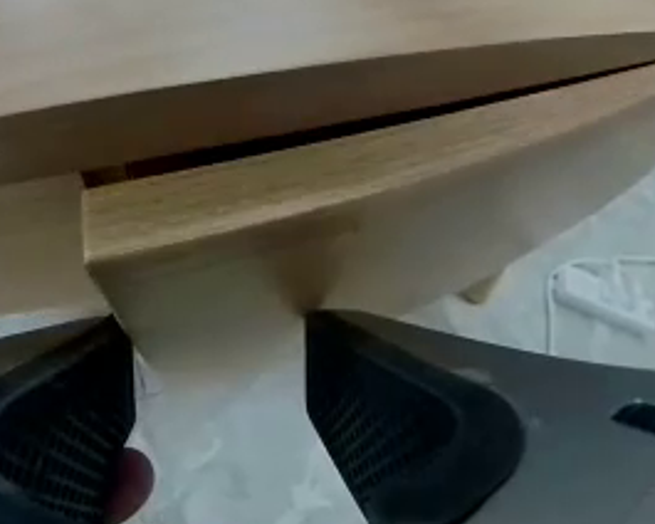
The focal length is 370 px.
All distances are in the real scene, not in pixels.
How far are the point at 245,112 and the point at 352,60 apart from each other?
2.1 centimetres

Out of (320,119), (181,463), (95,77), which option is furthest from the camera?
(181,463)

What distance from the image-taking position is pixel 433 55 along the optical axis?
0.217ft

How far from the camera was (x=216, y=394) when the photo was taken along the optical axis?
1.464 feet

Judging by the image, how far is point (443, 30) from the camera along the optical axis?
0.071m

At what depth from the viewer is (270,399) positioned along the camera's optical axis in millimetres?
459

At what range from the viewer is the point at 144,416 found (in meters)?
0.411

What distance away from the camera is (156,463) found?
0.392 m

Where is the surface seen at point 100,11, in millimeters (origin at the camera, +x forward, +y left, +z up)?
(55, 46, 51)

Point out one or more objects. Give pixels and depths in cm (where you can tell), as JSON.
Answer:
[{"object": "drawer", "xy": [401, 169]}, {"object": "coffee table", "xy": [156, 11], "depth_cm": 5.8}]

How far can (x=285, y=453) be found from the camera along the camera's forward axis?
434mm

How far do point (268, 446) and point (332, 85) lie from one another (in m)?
0.449

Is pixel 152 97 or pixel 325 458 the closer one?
pixel 152 97

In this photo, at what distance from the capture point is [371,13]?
71 millimetres

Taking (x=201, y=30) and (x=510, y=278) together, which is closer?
(x=201, y=30)

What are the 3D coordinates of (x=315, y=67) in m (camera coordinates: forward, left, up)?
(0.056, 0.001, 0.031)

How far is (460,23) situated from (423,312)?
1.676 ft
